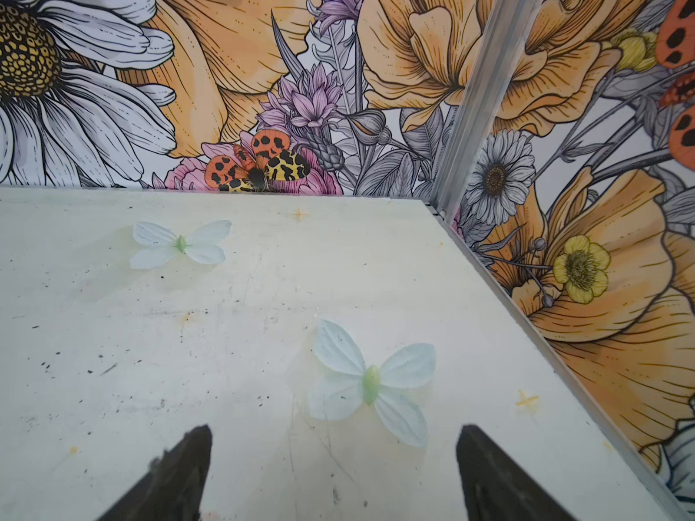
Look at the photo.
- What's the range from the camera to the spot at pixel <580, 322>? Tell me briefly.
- Close to 31.0 centimetres.
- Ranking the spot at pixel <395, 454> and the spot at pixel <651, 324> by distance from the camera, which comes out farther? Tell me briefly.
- That would be the spot at pixel <651, 324>.
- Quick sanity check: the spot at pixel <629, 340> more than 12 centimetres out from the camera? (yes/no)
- yes
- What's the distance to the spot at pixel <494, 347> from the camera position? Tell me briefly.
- 27.2 centimetres, roughly.
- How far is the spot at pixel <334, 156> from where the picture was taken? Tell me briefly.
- About 44.9 centimetres from the camera.
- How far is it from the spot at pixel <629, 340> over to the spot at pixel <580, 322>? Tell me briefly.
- Around 4.2 centimetres, point to point.
